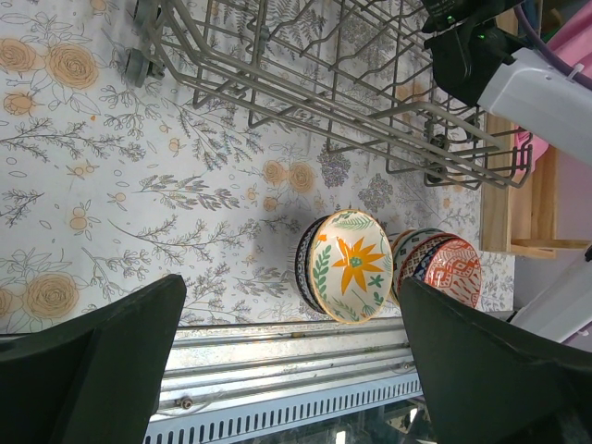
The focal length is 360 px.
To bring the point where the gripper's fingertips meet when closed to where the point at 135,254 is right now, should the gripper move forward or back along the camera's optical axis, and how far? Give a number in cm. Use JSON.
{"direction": "forward", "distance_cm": 19.6}

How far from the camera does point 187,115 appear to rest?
1.232 feet

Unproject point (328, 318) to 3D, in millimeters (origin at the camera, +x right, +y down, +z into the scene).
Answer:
(41, 123, 486)

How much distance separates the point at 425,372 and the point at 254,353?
32.8cm

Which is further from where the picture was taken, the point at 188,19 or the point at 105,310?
the point at 188,19

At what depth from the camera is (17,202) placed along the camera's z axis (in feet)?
0.962

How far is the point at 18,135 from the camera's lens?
0.294m

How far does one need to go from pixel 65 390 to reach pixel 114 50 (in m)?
0.354

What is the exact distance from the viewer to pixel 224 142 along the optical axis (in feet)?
1.311

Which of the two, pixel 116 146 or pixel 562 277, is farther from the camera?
pixel 562 277

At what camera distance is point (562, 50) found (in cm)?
61.5

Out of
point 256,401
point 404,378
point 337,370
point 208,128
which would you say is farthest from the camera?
point 404,378

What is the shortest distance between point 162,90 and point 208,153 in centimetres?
7.6

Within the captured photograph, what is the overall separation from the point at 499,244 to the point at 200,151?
59.2cm

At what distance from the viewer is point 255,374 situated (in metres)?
0.419

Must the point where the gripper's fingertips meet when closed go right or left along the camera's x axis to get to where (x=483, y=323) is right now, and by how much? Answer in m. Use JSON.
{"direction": "right", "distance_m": 0.049}

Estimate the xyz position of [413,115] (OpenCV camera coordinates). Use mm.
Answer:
(190, -187, 593)

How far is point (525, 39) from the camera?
1.286 feet

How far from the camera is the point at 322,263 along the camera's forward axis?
16.46 inches

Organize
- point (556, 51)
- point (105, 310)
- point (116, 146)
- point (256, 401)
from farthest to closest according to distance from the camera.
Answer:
1. point (556, 51)
2. point (256, 401)
3. point (116, 146)
4. point (105, 310)

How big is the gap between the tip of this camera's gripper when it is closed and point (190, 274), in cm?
25.4

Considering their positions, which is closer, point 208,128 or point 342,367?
point 208,128

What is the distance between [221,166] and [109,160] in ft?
0.367

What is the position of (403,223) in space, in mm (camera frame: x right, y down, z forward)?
(169, -7, 577)

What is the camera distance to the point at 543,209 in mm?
821

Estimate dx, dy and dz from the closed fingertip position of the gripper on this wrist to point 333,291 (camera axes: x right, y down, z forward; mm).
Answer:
(45, 56, 272)

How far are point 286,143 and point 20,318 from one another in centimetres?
31.9
